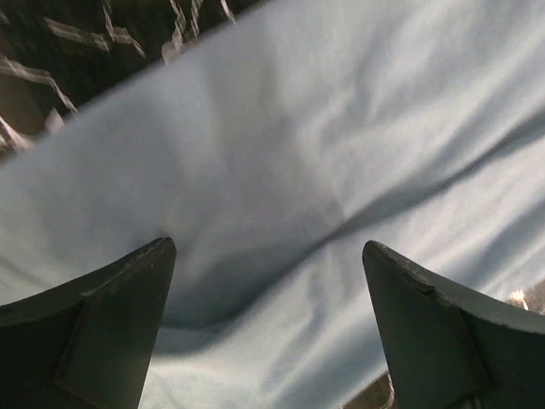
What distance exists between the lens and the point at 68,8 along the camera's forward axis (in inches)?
4.33

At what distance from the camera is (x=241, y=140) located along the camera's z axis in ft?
0.467

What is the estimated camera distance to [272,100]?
0.139 m

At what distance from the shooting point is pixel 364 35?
0.451ft

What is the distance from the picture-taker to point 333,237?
17.3 centimetres

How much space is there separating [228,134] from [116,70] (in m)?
0.044

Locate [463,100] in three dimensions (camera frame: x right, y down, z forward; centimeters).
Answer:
(8.4, -4.6, 15.9)

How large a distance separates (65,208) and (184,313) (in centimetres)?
7.0

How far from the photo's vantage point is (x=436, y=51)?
14.7cm

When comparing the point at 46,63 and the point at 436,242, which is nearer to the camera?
the point at 46,63

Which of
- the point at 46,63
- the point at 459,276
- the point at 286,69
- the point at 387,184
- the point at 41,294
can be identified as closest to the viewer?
the point at 41,294

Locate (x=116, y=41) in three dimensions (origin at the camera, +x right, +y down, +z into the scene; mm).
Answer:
(-51, -53, 117)

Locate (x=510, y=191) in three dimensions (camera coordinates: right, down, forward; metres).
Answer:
(0.120, -0.007, 0.183)

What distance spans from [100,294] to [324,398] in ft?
0.582

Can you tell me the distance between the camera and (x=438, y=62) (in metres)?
0.149

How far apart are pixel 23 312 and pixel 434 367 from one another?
0.092 meters

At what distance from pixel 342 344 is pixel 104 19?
0.608ft

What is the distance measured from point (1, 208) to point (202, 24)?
0.315 feet

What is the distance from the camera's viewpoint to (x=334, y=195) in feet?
0.538

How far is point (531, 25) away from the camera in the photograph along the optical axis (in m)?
0.149

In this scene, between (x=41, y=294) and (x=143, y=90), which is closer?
(x=41, y=294)

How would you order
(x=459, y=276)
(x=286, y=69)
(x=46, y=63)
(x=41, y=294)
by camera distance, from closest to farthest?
(x=41, y=294) → (x=46, y=63) → (x=286, y=69) → (x=459, y=276)

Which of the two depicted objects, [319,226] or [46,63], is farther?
[319,226]
